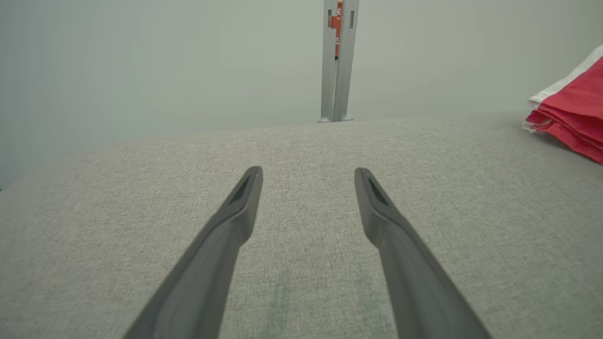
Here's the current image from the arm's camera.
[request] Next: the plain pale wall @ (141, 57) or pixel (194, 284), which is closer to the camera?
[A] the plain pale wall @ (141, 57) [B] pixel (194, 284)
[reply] B
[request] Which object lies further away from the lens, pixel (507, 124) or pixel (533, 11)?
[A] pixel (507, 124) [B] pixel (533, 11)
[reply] B
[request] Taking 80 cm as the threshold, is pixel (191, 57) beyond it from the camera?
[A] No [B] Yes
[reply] A
